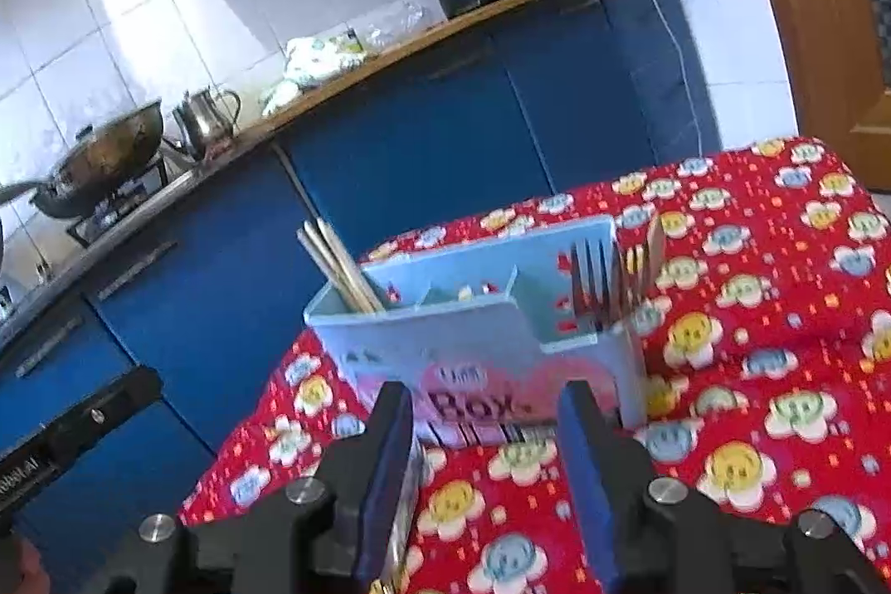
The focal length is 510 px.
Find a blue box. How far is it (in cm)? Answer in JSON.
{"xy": [478, 328], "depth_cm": 25.8}
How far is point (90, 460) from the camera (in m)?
0.583
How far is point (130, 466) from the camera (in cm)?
62.9
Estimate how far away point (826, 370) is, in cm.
24.8
